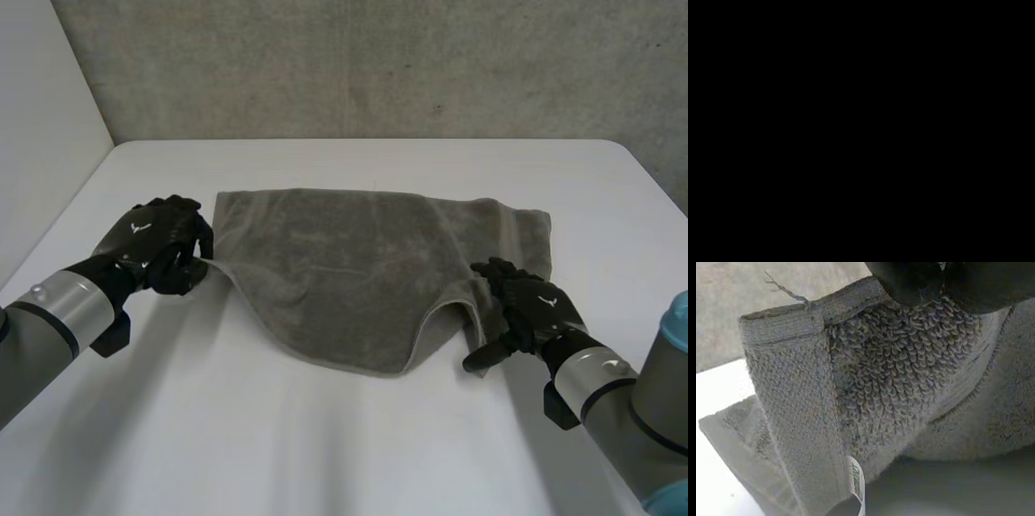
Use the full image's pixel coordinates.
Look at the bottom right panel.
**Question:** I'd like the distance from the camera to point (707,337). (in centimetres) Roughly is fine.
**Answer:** Approximately 64 centimeters

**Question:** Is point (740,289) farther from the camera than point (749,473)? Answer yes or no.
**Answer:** Yes

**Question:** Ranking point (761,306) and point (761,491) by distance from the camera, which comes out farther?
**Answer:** Point (761,306)

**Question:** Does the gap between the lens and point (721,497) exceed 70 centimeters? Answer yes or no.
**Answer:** No

